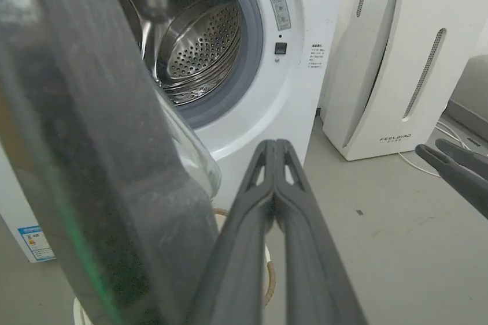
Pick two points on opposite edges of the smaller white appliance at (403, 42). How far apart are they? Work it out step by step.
Real span ≈ 40.7 cm
Endpoints: (347, 24), (465, 63)
Span in pixels = √((465 - 347)² + (63 - 24)²) = 124 px
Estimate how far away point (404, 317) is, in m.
0.61
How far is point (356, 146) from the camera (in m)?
1.01
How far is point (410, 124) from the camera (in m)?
1.02
